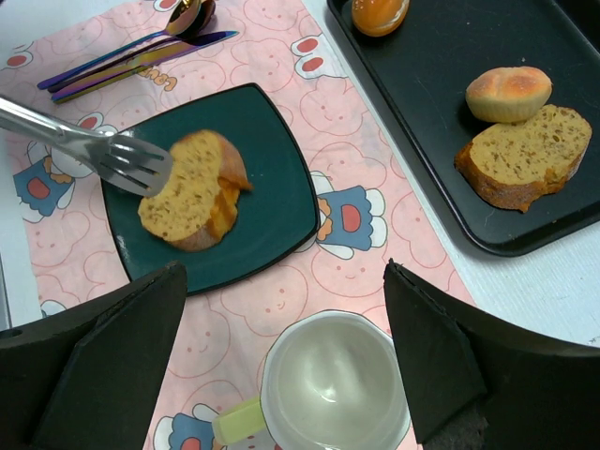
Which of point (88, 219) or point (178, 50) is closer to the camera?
point (88, 219)

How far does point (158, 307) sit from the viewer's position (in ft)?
0.395

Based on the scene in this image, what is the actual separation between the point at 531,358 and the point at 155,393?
10.8cm

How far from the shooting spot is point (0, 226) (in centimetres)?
36.4

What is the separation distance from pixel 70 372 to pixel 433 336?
0.085 m

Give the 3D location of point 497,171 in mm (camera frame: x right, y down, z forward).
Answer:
(171, -52, 316)

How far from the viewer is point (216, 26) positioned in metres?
0.412

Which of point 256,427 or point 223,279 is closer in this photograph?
point 256,427

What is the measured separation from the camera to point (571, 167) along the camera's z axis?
1.029 feet

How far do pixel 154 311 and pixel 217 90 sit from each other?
32.4cm

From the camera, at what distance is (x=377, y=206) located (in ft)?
1.113

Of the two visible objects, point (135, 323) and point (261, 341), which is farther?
point (261, 341)

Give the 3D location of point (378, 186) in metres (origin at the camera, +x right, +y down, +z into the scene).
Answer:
(0.073, -0.042, 0.345)

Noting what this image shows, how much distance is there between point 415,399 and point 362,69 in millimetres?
349

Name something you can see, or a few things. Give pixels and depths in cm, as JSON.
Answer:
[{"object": "plate", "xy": [273, 159], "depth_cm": 34.5}, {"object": "bread", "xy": [192, 192], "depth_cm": 32.1}, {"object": "white cup", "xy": [333, 384], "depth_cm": 28.0}]

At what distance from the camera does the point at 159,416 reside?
0.303 metres

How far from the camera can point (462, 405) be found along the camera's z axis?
79 millimetres

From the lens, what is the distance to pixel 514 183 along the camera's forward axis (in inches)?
12.24
